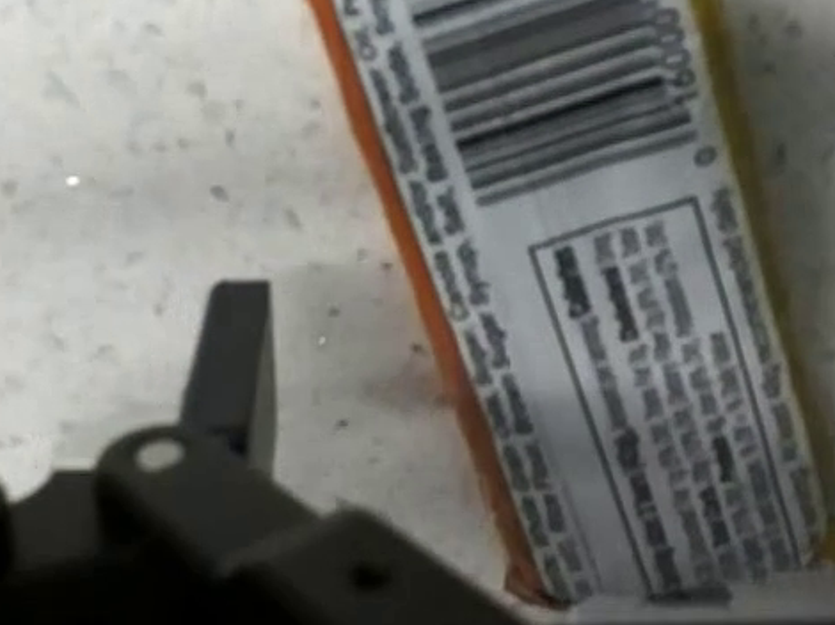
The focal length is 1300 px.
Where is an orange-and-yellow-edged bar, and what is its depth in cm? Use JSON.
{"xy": [565, 166], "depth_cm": 14.0}
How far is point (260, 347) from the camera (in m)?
0.141
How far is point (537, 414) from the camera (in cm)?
15.1
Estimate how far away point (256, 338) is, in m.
0.143
